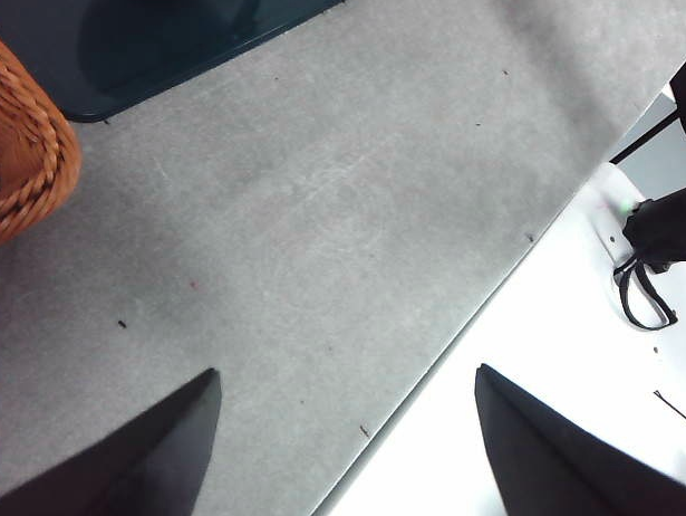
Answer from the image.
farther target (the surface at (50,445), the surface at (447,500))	the surface at (447,500)
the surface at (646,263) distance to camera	474 millimetres
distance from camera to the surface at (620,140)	518 millimetres
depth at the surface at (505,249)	416 millimetres
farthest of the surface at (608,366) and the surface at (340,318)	the surface at (608,366)
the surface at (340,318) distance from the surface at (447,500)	139 millimetres
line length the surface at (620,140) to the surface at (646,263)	133 millimetres
